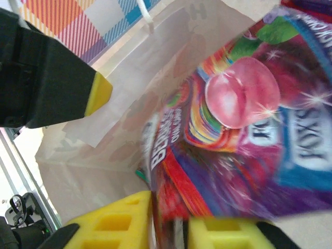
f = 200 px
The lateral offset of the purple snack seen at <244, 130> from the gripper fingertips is 2.7 cm to the right.
